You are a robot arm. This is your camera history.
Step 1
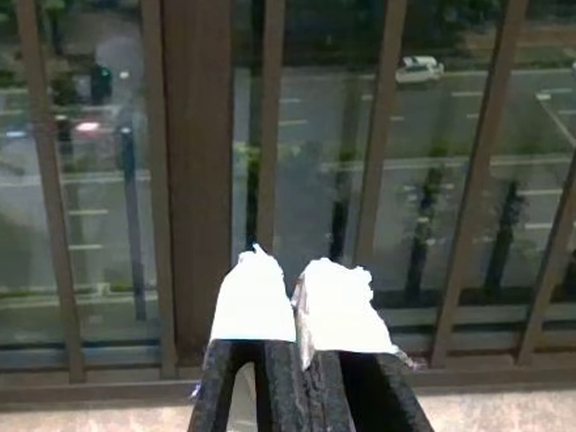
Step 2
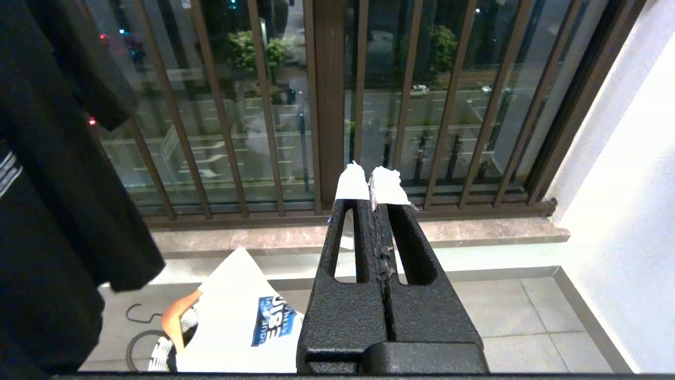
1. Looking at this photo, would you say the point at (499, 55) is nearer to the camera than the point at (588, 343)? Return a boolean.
true
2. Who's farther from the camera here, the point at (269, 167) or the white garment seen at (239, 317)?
point at (269, 167)
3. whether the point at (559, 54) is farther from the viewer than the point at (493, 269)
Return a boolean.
false
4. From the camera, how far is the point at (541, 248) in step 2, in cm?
126.0
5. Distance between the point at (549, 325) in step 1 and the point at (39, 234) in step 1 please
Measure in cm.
71.0
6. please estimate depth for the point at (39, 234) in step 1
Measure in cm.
104.0
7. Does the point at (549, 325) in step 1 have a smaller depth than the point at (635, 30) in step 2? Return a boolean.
false
